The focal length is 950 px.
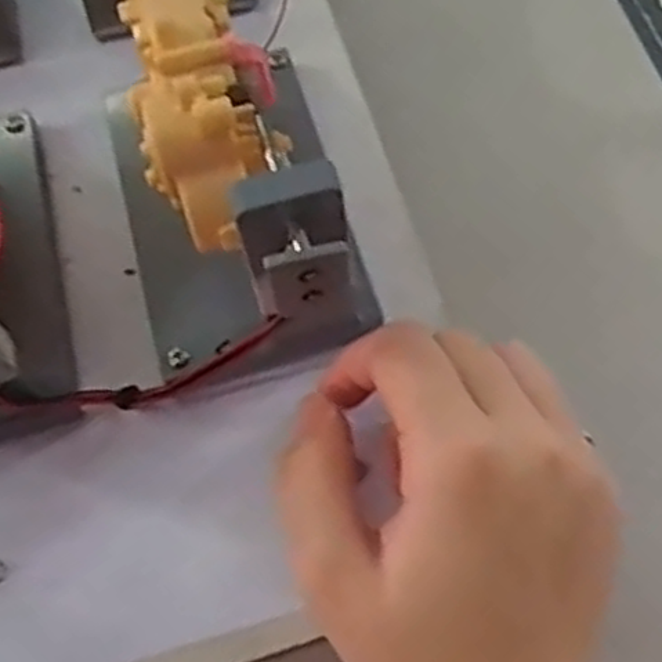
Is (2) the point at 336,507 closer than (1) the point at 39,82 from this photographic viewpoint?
Yes

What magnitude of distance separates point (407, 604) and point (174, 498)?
0.09 m

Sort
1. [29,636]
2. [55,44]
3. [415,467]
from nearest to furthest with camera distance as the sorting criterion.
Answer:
[415,467], [29,636], [55,44]

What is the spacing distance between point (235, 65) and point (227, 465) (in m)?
0.12

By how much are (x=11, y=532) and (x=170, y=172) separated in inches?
4.50

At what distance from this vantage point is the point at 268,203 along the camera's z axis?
23.2 cm

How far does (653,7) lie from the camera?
0.46 meters

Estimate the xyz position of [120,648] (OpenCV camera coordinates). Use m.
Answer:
(-0.056, 0.085, 0.270)

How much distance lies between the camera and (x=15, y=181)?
0.34m

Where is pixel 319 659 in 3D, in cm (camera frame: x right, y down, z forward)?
(-0.3, 10.9, 32.6)

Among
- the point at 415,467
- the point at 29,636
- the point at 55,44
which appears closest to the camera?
the point at 415,467

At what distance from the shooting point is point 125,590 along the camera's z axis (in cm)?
27.8

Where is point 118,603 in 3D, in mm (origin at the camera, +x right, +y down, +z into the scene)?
(-58, 75, 277)

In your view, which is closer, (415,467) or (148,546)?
(415,467)

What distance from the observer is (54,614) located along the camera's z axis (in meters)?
0.28

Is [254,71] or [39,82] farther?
[39,82]

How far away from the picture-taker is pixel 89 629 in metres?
0.27

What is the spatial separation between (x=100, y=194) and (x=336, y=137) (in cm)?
8.4

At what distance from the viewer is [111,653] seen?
27.0cm

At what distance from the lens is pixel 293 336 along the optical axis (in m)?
0.30

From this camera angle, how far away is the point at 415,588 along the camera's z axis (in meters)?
0.23

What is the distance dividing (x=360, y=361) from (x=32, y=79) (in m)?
0.19

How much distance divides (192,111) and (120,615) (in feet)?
0.46
